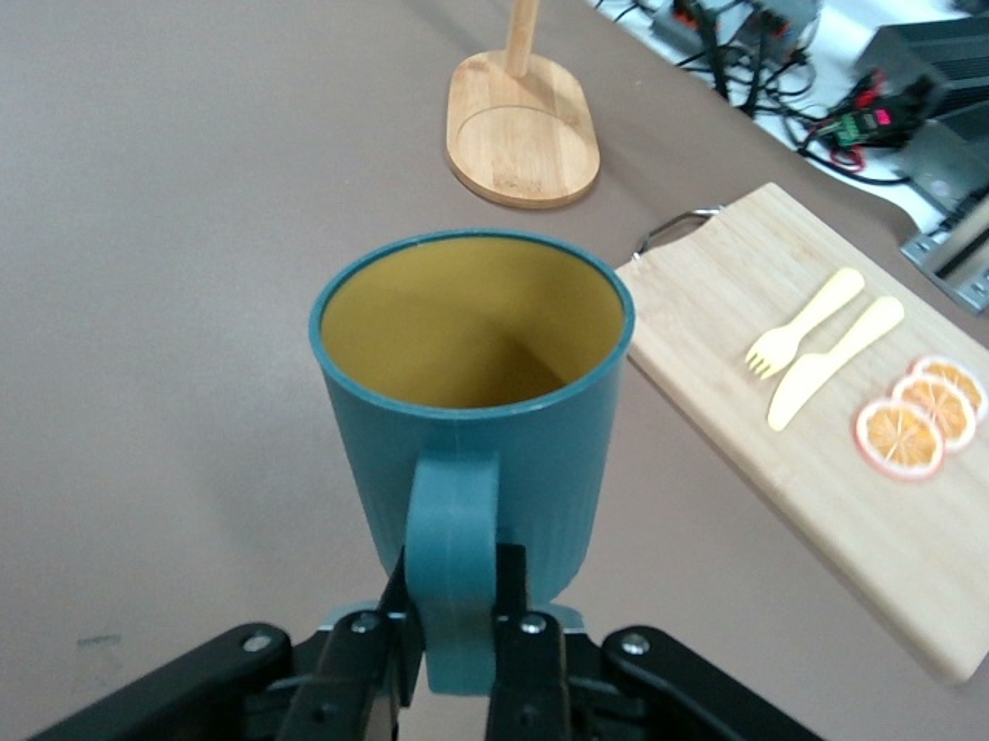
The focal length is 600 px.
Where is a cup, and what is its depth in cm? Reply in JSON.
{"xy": [472, 346], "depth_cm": 19.9}
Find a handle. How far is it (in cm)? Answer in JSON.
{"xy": [523, 50], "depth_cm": 56.3}
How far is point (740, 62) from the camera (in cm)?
65.7
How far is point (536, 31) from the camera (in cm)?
65.3
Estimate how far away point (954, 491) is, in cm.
39.2
